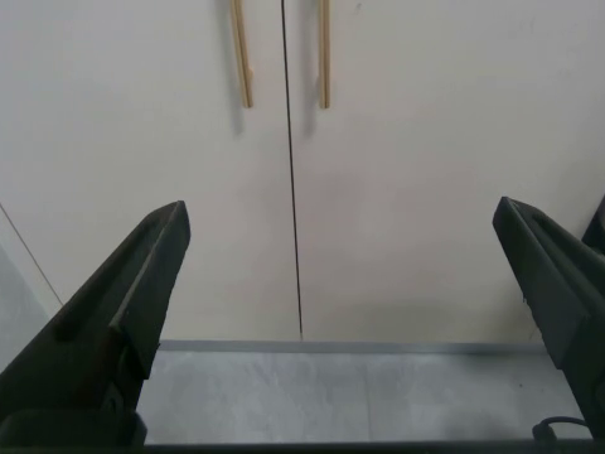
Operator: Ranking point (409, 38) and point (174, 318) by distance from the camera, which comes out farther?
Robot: point (174, 318)
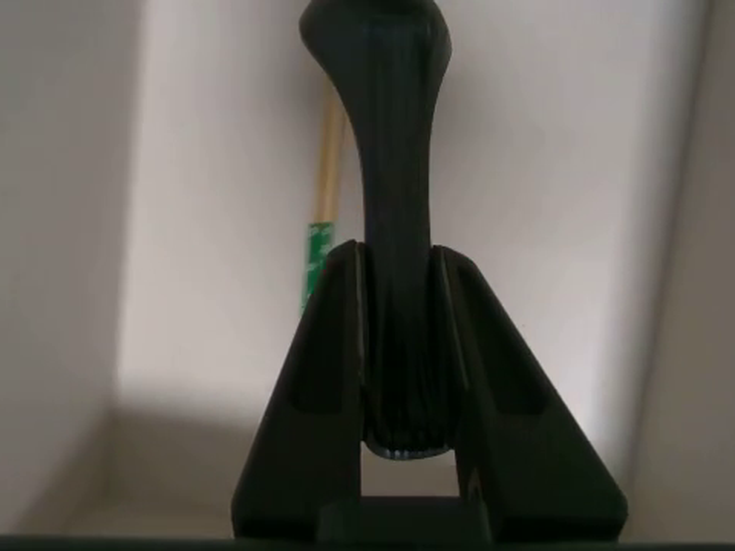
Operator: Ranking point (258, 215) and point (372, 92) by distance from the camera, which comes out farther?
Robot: point (258, 215)
